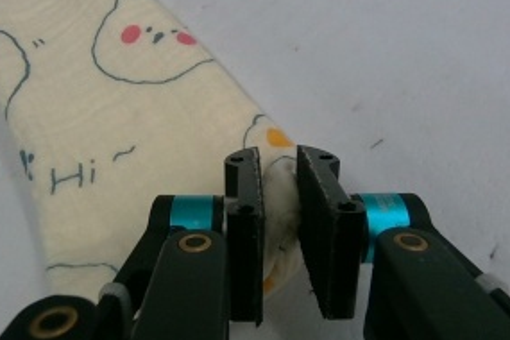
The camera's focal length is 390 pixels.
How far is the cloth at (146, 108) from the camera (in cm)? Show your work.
Physical span ~ 8.4 cm
Opposite edges: (19, 151), (231, 80)
Span in the image = sqrt((231 - 19)**2 + (151 - 80)**2) = 224 px
Depth = focal length * physical span / span in the image = 390 * 8.4 / 224 = 14.6 cm
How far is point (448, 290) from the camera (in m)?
0.057
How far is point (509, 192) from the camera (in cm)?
10.2
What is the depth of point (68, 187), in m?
0.129
